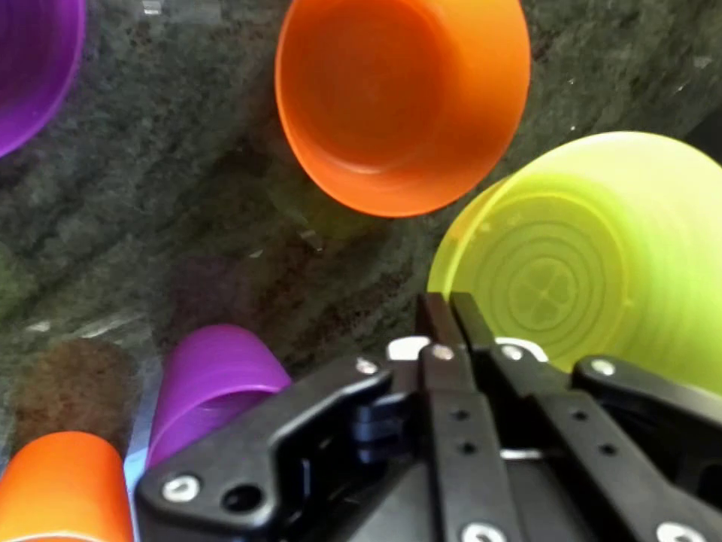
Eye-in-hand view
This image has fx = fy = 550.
Between the lime-green bowl @ (673, 248) and the spot at pixel (173, 338), the lens is nearest to the lime-green bowl @ (673, 248).
The estimated distance from the spot at pixel (251, 458) to the lime-green bowl @ (673, 248) is 0.169 m.
In this photo, of the spot at pixel (288, 38) and the spot at pixel (251, 458), the more distant one is the spot at pixel (288, 38).
